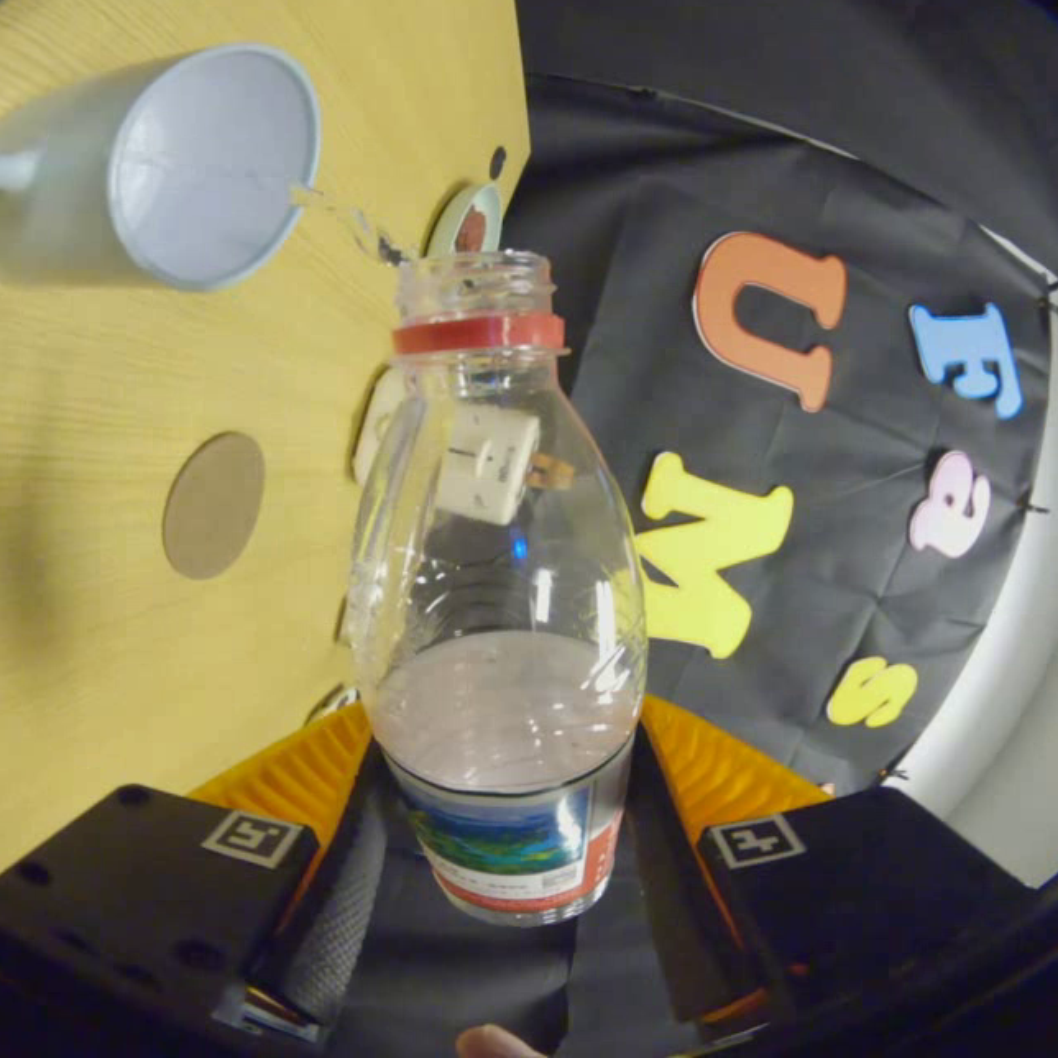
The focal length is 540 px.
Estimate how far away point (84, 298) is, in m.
0.16
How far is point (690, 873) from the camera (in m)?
0.06
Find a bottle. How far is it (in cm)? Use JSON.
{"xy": [498, 641], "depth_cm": 8.9}
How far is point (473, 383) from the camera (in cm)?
9.2
